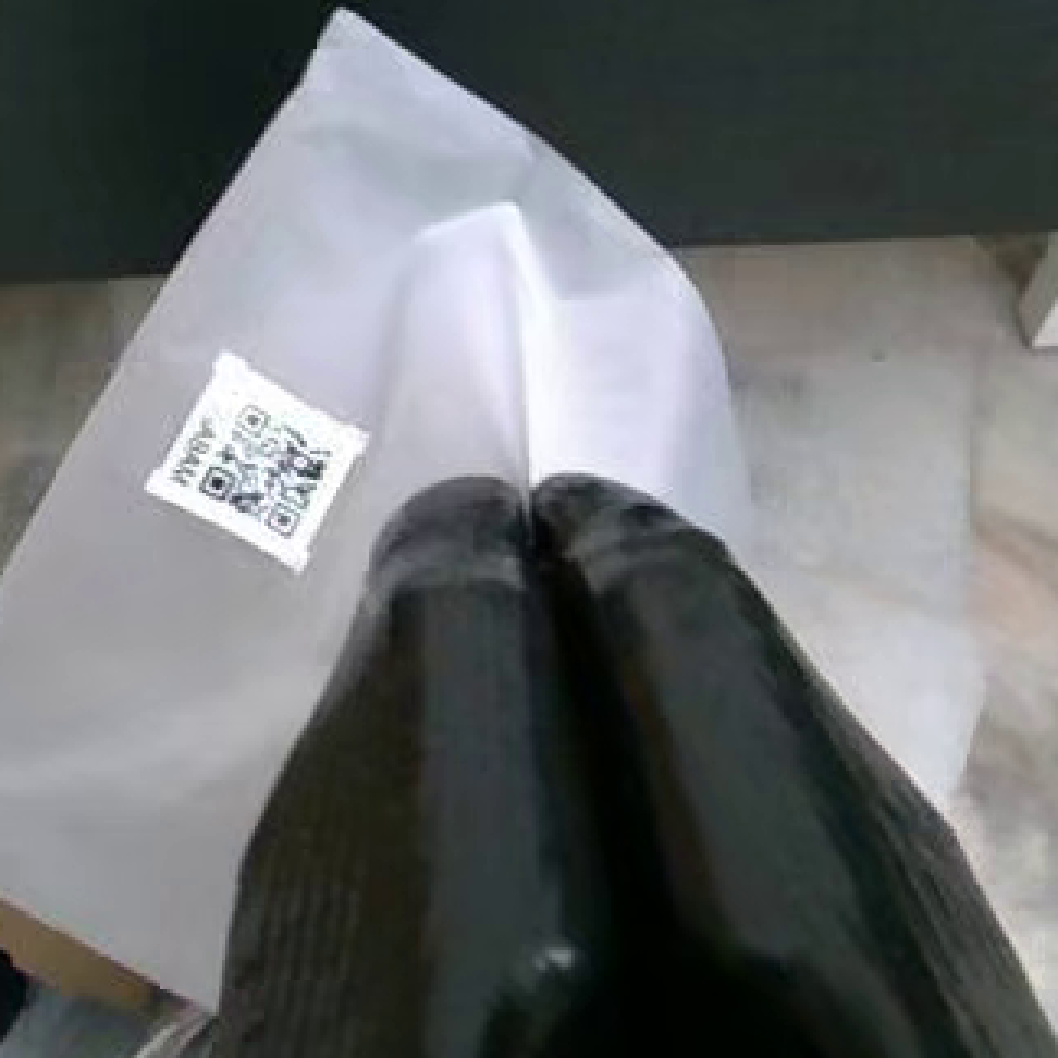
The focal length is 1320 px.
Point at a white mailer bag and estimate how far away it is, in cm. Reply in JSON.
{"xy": [337, 553], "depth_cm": 11.5}
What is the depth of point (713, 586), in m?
0.07
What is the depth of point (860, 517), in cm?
85.7
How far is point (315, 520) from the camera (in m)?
0.12
